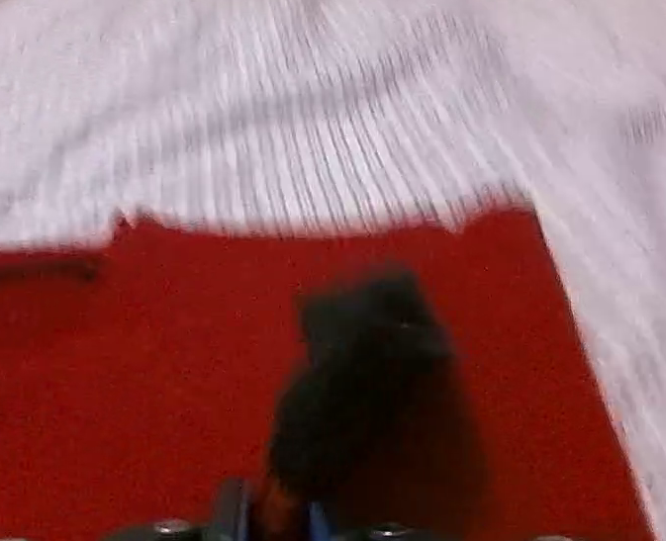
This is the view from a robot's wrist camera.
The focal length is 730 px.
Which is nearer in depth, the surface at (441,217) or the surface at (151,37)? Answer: The surface at (441,217).
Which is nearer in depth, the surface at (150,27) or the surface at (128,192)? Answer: The surface at (128,192).
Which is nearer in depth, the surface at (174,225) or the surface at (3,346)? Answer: The surface at (3,346).
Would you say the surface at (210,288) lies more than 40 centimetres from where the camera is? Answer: No.
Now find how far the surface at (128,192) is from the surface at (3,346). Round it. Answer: 12 centimetres.
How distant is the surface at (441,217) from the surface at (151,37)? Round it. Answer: 36 centimetres.
